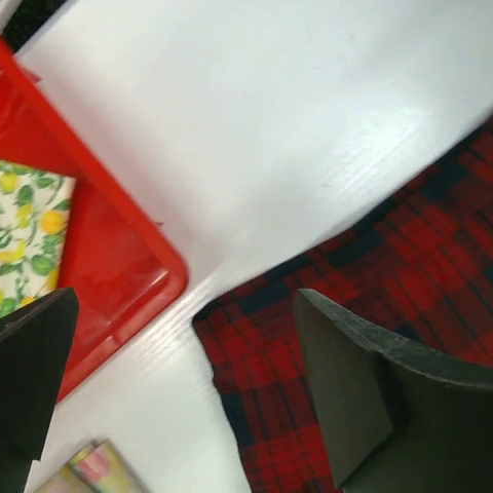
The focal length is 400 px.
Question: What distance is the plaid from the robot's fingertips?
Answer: 23.9 cm.

